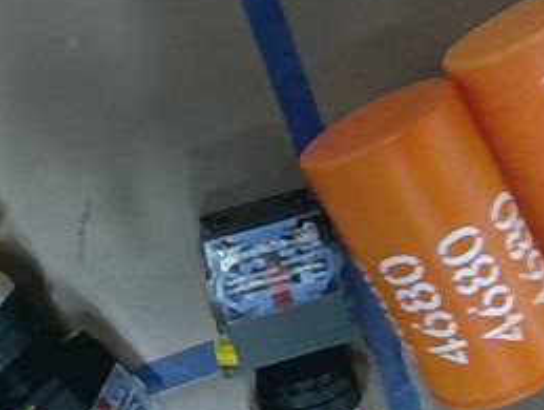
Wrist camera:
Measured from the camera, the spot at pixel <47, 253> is 11.0 in away.
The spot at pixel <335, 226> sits 10.2 in from the camera.
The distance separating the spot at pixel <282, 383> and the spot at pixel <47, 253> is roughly 3.0 in.
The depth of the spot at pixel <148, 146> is 10.9 in.
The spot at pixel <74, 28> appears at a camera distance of 10.5 in.
